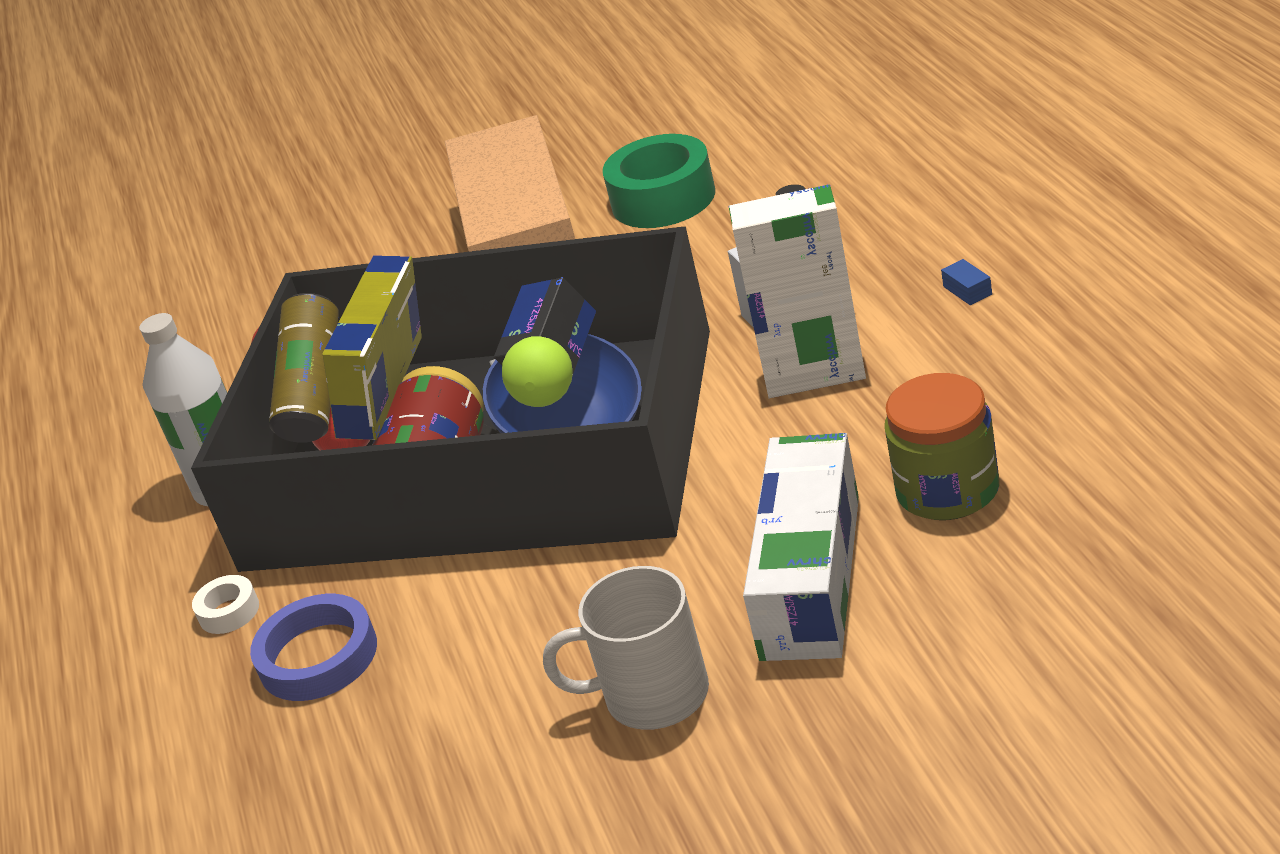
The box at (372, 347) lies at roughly 1.6 meters from the camera.
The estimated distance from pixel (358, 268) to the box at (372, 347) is 0.2 meters.
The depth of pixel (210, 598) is 1.6 meters.
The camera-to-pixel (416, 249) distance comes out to 2.1 meters.
